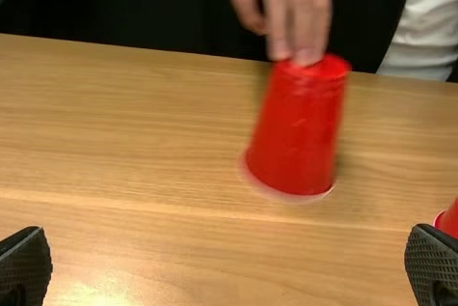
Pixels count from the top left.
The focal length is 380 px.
For the cup at (290, 153), the width is 0.069 metres.
